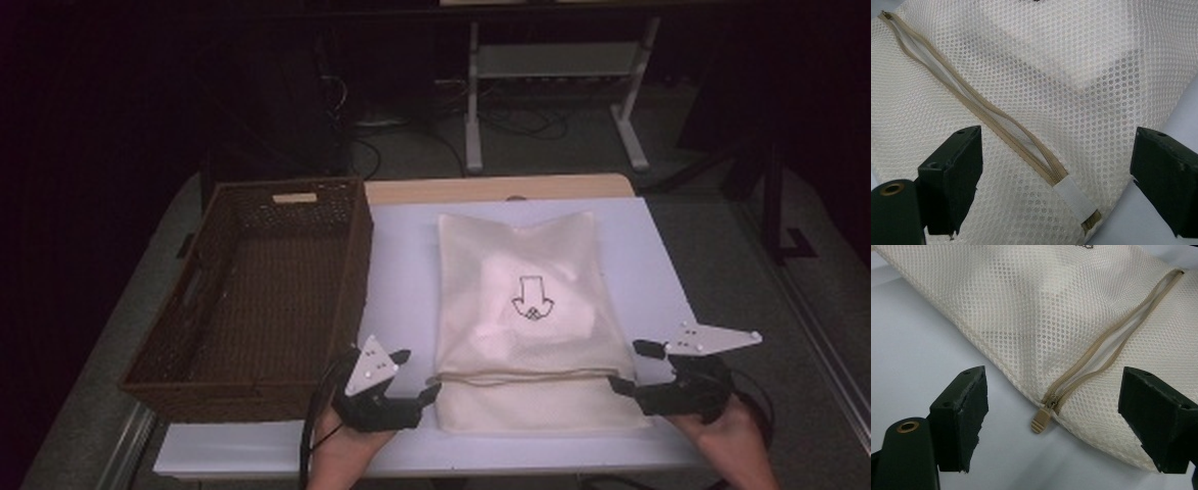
From the camera's viewpoint, the farther of the spot at pixel (x=951, y=202) and the spot at pixel (x=1114, y=211) is the spot at pixel (x=1114, y=211).
distance from the spot at pixel (x=1145, y=153) to the spot at pixel (x=951, y=202) is roughly 0.072m
In this photo, of the spot at pixel (x=991, y=230) and the spot at pixel (x=944, y=58), the one closer to the camera is the spot at pixel (x=991, y=230).
The distance between the lens and the spot at pixel (x=1168, y=234) is 0.124m.
The camera is separated from the spot at pixel (x=1145, y=153) by 0.087m.
The spot at pixel (x=1024, y=182) sits 0.136m from the camera.
The vector from the spot at pixel (x=1024, y=182) to the spot at pixel (x=1168, y=234) has a length of 0.087m.
The estimated distance from the spot at pixel (x=1114, y=211) to the spot at pixel (x=991, y=230) is 0.074m.
